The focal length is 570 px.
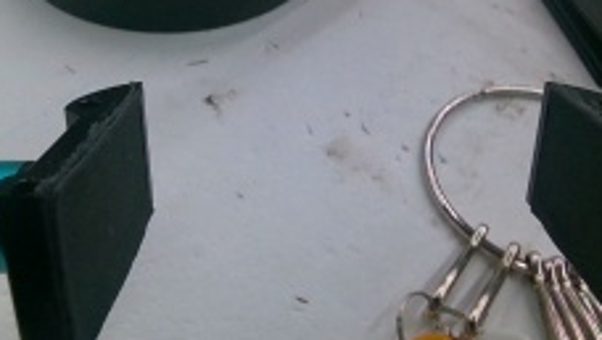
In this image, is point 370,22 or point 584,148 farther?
point 370,22

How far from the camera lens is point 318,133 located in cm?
20.8

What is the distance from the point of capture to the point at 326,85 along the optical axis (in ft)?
0.732

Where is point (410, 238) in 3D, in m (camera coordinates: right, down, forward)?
(0.035, 0.021, 0.185)

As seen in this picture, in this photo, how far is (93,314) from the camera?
3.17 inches

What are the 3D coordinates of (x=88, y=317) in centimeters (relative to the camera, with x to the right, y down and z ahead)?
(-2.9, 2.0, 7.9)

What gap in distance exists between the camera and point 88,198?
78mm

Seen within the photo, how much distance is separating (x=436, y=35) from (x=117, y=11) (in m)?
0.137

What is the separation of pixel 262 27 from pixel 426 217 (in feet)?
0.355

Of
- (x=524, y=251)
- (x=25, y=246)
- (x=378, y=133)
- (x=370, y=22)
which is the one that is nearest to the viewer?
(x=25, y=246)

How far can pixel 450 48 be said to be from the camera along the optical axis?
0.244 meters

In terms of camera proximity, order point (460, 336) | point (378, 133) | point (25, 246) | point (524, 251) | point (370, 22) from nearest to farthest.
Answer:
point (25, 246) → point (460, 336) → point (524, 251) → point (378, 133) → point (370, 22)

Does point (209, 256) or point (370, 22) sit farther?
point (370, 22)

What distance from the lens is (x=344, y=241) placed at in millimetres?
182

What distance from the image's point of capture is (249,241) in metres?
0.178

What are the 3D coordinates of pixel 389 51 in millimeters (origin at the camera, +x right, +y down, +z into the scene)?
(37, -51, 240)

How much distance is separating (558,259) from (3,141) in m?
0.185

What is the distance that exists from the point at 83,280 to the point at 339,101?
153 mm

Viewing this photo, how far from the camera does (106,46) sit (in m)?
0.225

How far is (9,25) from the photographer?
0.226 meters

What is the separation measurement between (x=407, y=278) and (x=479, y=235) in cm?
2.8

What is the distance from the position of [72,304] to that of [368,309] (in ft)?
0.358

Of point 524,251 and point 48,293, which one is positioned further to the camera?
point 524,251
